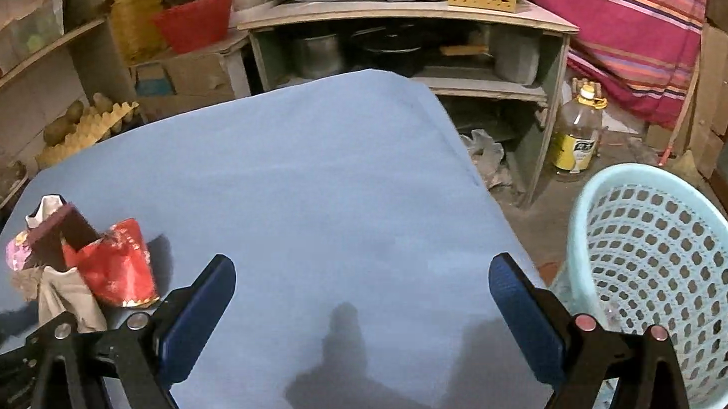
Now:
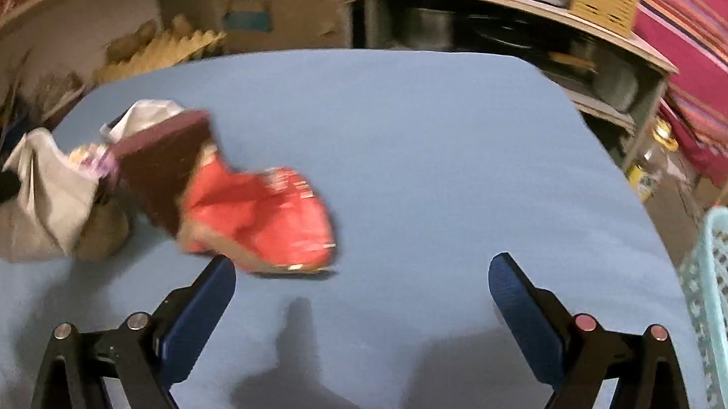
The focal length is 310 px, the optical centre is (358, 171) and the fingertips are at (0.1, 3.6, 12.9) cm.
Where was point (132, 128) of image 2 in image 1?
[44, 216]
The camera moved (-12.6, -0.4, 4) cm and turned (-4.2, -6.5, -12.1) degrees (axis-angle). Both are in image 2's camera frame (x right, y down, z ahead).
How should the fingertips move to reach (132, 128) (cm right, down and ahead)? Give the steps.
Match in image 1: (44, 216)
Lens distortion: too large to triangulate
Depth by eye ≈ 16.2 cm
Right of the camera ≈ -14.8 cm
Down from the camera ≈ -2.9 cm
Offset = (right, down, depth) - fingertips = (-14.8, -2.9, 16.2) - (0.1, 3.6, 12.9) = (-14.9, -6.5, 3.3) cm
Would the fingertips close on that exact spot? no
